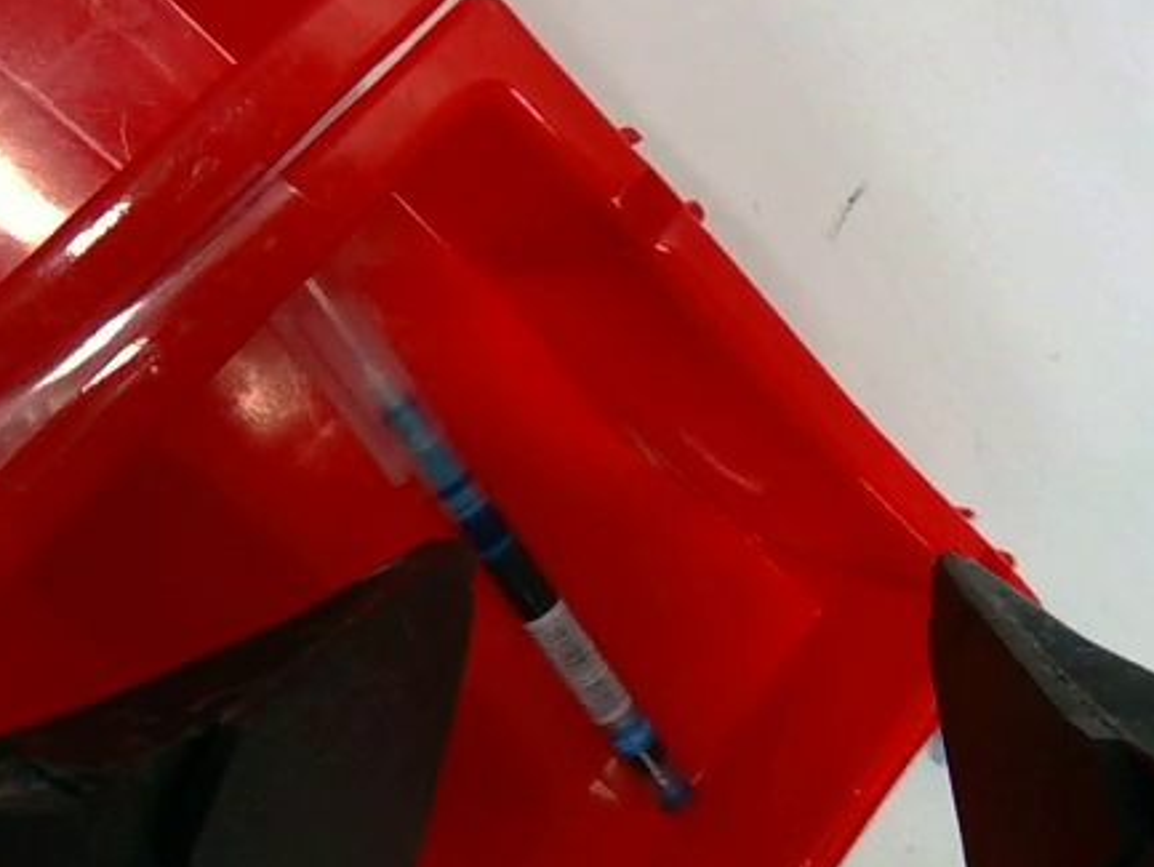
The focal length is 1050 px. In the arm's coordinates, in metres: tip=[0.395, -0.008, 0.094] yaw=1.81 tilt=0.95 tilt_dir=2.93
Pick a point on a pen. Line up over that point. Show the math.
Pen: at (366, 374)
Going straight down, the gripper lands at: (515, 516)
Error right in the image: about -0.029 m
Error up in the image: about 0.028 m
Image right, in the arm's axes = (cos(yaw), sin(yaw)) = (cos(1.81), sin(1.81)) = (-0.237, 0.972)
Image up, in the arm's axes = (-sin(yaw), cos(yaw)) = (-0.972, -0.237)
Move = error right * image right + error up * image up = -0.029 * (-0.237, 0.972) + 0.028 * (-0.972, -0.237) = (-0.020, -0.035) m
New position = tip + move = (0.395, -0.008) + (-0.020, -0.035) = (0.375, -0.043) m
Distance to move = sqrt((-0.020)^2 + (-0.035)^2) = 0.040 m
Lined up already (within 0.02 m)? 0.040 >= 0.02, so no
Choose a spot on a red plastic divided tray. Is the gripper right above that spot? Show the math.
Red plastic divided tray: at (726, 521)
Going straight down, the gripper lands at: (515, 516)
Error right in the image: about 0.050 m
Error up in the image: about -0.004 m
Image right, in the arm's axes = (cos(yaw), sin(yaw)) = (cos(1.81), sin(1.81)) = (-0.237, 0.972)
Image up, in the arm's axes = (-sin(yaw), cos(yaw)) = (-0.972, -0.237)
Move = error right * image right + error up * image up = 0.050 * (-0.237, 0.972) + (-0.004) * (-0.972, -0.237) = (-0.008, 0.050) m
New position = tip + move = (0.395, -0.008) + (-0.008, 0.050) = (0.387, 0.042) m
Distance to move = sqrt((-0.008)^2 + 0.050^2) = 0.051 m
Lined up (within 0.02 m)? 0.051 >= 0.02, so no
